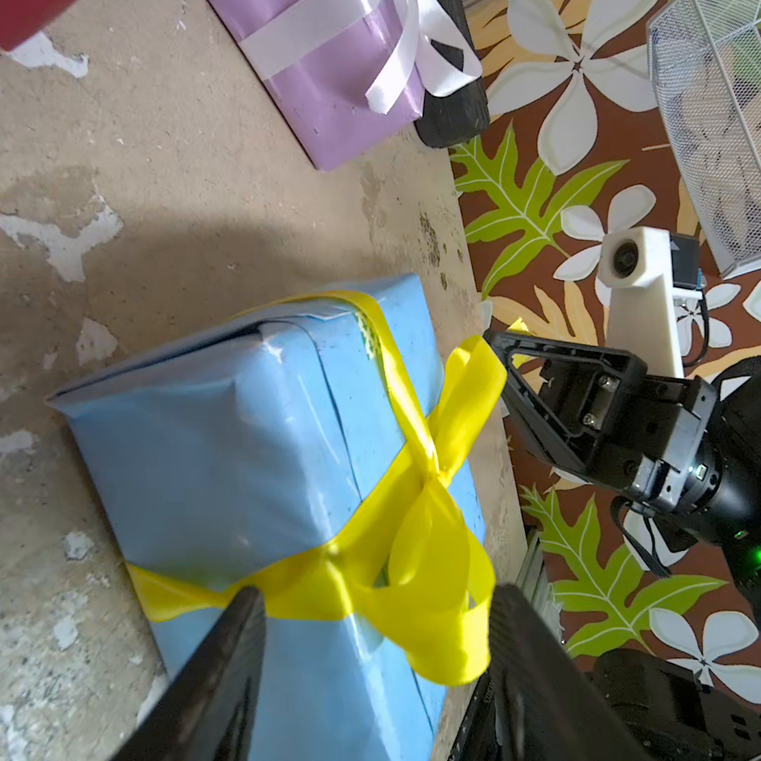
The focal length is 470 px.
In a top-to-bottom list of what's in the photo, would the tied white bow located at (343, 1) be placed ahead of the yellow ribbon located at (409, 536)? Yes.
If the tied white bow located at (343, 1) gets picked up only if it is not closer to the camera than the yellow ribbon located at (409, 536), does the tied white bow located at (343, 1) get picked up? Yes.
